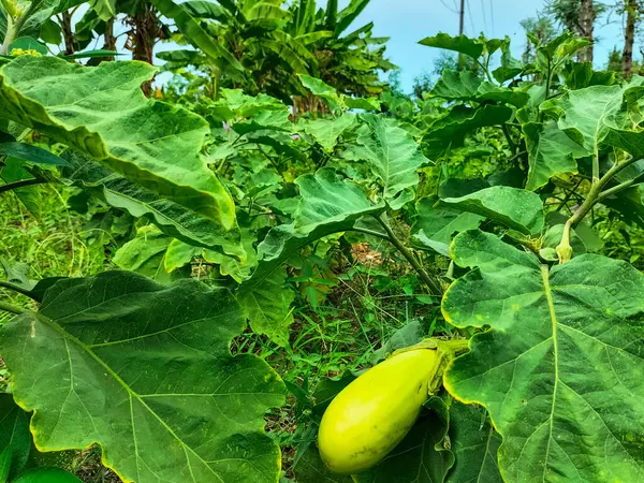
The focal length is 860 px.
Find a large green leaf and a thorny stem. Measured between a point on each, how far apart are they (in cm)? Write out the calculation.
Large green leaf: at (151, 206), depth ≈ 78.3 cm
Thorny stem: at (590, 203), depth ≈ 93.9 cm
Gap in the image plane ≈ 45.0 cm
Depth gap = 93.9 - 78.3 = 15.6 cm
Straight-line distance = √(gap in the image plane² + depth gap²) = √(45.0² + 15.6²) = 47.6 cm
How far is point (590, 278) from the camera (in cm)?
79.3
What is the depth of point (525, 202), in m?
0.88
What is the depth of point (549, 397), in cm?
73.0
